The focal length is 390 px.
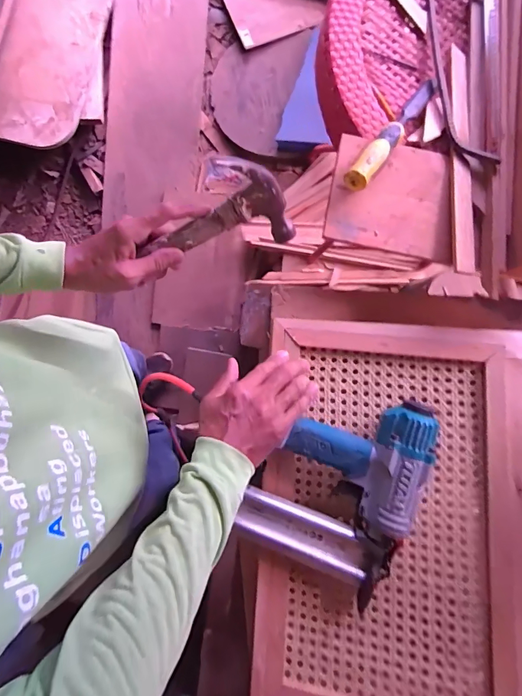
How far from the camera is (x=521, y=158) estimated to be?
18.35 inches

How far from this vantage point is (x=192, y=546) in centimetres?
40.6

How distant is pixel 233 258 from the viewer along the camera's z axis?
1314 millimetres

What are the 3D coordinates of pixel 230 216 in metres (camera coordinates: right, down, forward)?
(-0.036, -0.150, 0.418)

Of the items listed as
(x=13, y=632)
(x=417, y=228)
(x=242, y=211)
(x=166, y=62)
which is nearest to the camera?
(x=13, y=632)

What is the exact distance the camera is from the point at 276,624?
572 millimetres

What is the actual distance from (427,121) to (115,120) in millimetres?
1084

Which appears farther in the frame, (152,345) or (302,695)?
(152,345)

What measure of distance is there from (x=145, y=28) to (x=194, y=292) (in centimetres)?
89.9

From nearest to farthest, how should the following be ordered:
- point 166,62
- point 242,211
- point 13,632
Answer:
point 13,632, point 242,211, point 166,62

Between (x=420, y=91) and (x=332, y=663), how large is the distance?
748 millimetres

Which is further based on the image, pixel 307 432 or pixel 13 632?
pixel 307 432

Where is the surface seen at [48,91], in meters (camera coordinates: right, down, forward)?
(-0.644, -0.778, 1.009)

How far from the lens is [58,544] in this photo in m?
0.36

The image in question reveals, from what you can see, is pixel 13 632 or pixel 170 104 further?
pixel 170 104

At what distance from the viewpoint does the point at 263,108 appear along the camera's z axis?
1190 mm

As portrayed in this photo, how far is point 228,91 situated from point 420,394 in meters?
1.17

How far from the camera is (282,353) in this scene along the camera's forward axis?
55.1 cm

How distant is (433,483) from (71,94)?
129.1 centimetres

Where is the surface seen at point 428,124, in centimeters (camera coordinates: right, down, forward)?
(22.7, -30.9, 51.4)

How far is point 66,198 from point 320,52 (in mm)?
1057

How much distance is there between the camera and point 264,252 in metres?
1.26

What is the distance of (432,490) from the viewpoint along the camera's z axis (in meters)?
0.55
